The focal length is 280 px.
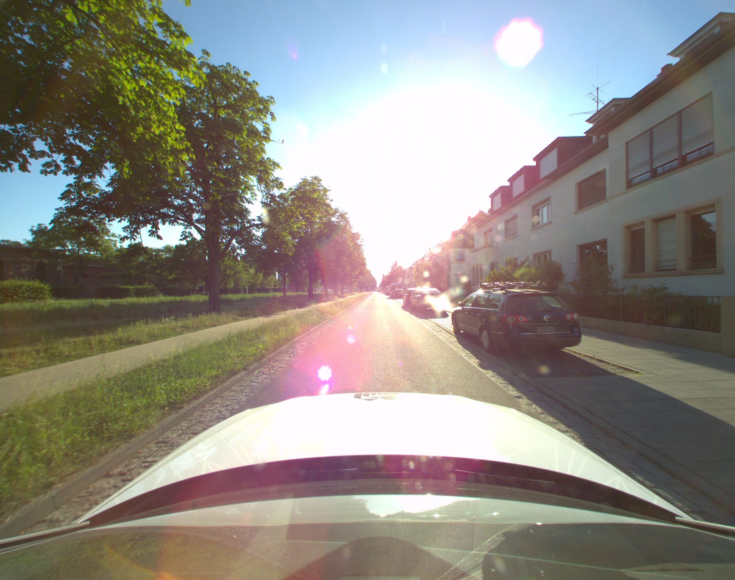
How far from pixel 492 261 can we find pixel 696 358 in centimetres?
1815

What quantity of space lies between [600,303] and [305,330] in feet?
32.5

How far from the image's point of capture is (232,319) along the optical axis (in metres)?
12.0

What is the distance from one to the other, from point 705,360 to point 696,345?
131 cm

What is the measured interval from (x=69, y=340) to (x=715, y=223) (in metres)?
16.9

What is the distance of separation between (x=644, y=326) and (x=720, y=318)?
160cm

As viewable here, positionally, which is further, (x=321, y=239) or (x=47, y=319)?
(x=321, y=239)

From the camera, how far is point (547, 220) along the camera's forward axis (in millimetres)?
16174

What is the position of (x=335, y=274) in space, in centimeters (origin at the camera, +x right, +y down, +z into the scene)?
(-685, -246, 5007)

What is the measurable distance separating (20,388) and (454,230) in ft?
133

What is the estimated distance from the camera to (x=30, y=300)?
82.8 feet

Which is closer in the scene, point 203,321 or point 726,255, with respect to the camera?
point 726,255

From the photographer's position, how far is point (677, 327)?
6777 mm

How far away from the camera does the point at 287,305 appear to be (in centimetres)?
2022

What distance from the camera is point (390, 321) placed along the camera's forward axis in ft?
42.0

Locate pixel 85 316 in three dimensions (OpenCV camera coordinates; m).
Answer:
(-11.84, 1.15, 11.34)

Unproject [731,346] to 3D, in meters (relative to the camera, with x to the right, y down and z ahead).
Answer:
(7.08, 1.13, 5.42)

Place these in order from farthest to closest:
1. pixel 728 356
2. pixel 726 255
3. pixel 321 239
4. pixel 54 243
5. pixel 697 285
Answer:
pixel 54 243 > pixel 321 239 > pixel 697 285 > pixel 726 255 > pixel 728 356

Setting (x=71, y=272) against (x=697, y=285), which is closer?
(x=697, y=285)

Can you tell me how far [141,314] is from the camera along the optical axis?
1308cm

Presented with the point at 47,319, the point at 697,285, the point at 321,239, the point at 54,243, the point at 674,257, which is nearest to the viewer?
the point at 697,285

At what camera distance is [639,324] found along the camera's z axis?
7.35 meters

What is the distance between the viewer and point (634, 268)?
964cm
